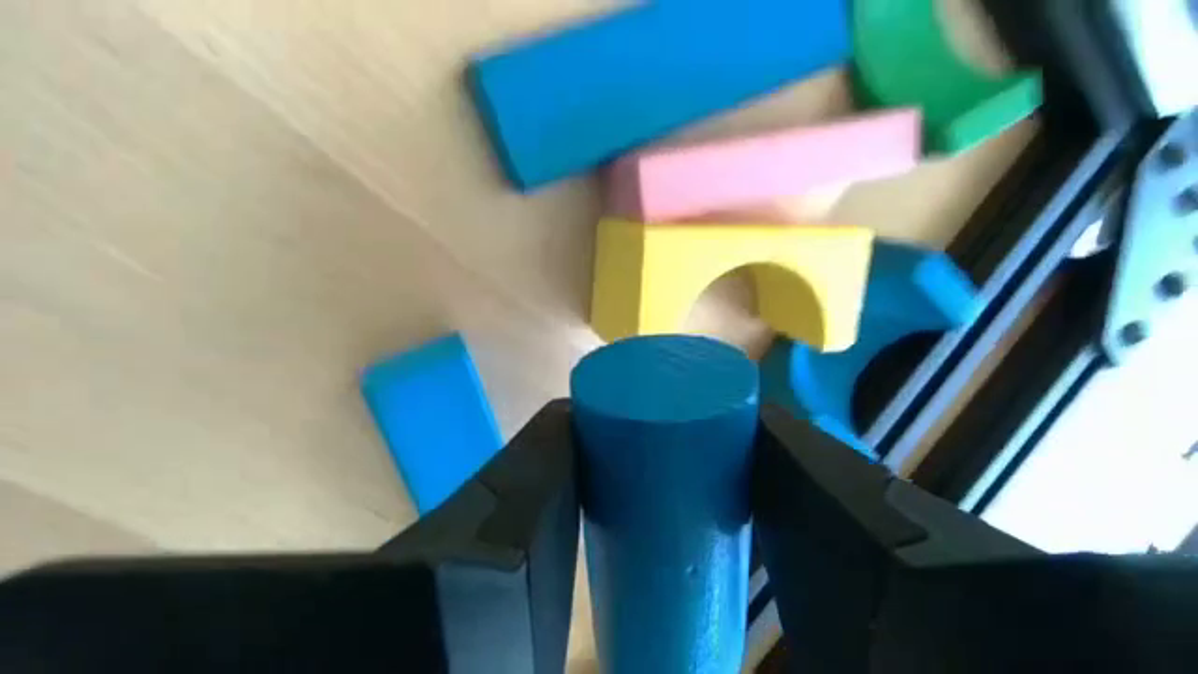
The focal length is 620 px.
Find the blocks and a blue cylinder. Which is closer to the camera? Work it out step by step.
Blocks: pixel (730, 261), depth ≈ 14.0 cm
Blue cylinder: pixel (665, 478), depth ≈ 8.4 cm
Comparison: 8.4 < 14.0
Closer: blue cylinder
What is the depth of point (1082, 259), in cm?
20.0
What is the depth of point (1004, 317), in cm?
18.8
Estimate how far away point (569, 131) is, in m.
0.13
